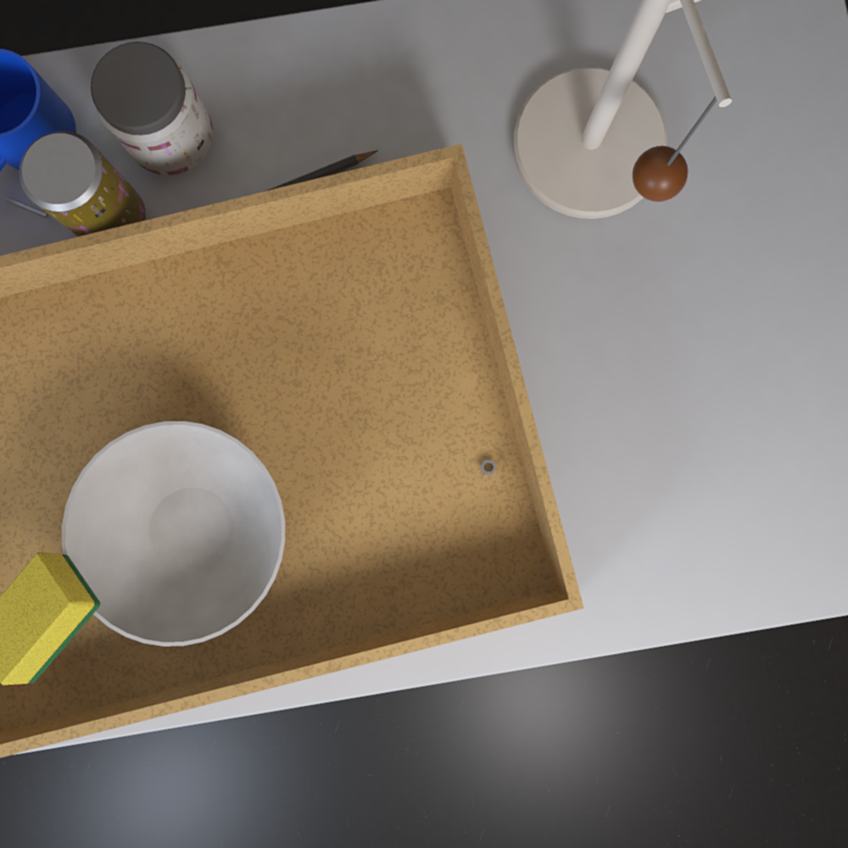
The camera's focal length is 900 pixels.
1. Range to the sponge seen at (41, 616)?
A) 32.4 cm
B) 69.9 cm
B
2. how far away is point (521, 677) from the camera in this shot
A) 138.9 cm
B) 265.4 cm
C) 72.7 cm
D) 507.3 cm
A
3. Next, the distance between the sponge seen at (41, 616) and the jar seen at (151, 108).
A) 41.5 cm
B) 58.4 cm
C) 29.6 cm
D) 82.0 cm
A
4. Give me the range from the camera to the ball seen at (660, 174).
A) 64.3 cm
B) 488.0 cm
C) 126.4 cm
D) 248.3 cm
A
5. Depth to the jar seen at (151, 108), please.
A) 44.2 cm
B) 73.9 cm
B
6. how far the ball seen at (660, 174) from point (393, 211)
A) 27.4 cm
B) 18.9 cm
A
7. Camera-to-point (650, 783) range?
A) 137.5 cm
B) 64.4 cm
A
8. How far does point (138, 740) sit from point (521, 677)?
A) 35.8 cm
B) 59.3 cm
B
